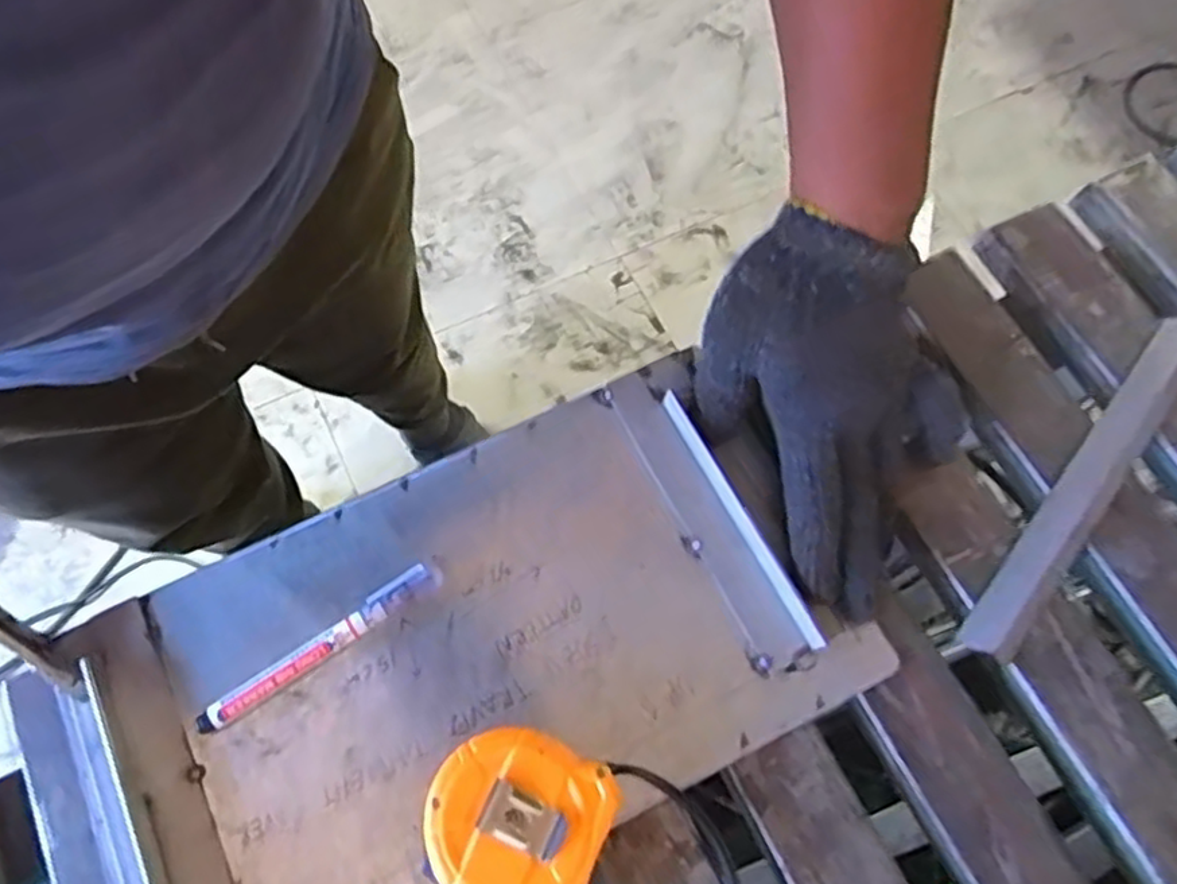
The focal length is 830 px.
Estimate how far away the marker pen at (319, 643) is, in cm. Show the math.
Edge pixels: (198, 731), (432, 570)
Real size parallel to the image plane: about 14.0 cm
Apparent size = sqrt((432 - 198)^2 + (731 - 570)^2) = 284 px
Depth = focal length * real size / apparent size = 830 * 14.0 / 284 = 40.9 cm
